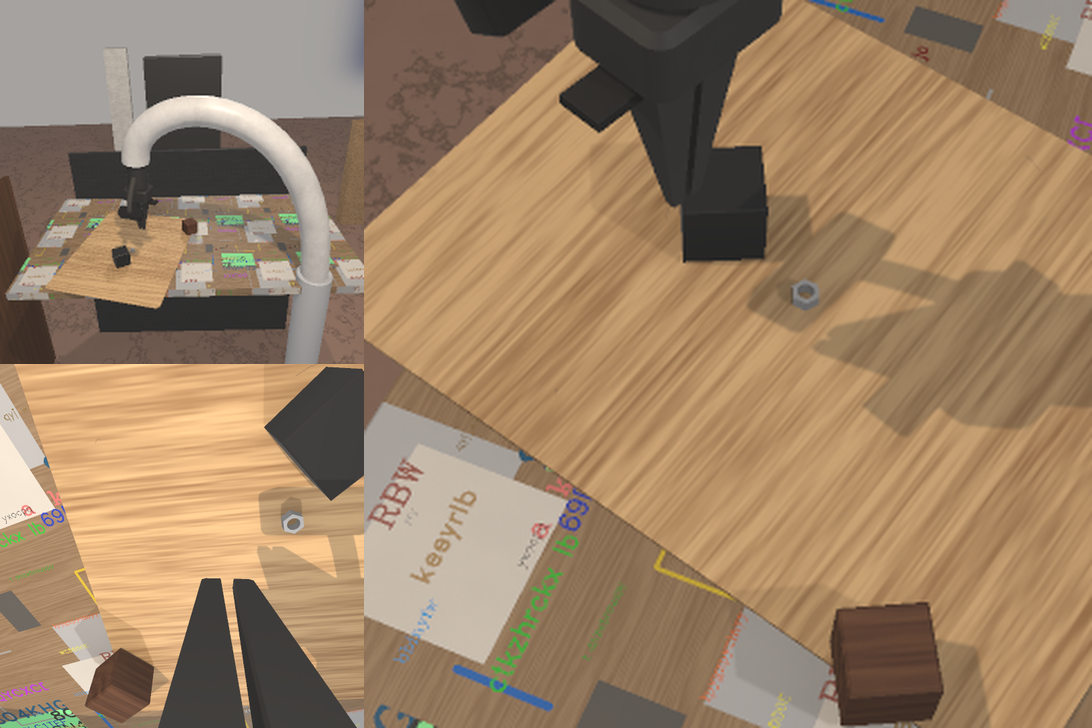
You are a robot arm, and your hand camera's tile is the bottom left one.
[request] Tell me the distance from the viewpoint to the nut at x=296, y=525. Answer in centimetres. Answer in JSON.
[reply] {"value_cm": 20.4}
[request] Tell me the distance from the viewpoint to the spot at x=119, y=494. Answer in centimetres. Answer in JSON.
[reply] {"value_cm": 19.9}
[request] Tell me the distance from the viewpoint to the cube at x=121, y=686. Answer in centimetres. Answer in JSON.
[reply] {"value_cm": 24.7}
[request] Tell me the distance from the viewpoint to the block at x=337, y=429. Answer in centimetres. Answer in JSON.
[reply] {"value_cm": 13.6}
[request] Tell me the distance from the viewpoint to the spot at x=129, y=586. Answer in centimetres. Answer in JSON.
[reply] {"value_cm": 23.8}
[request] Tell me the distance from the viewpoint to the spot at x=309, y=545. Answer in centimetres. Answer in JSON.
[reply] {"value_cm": 21.5}
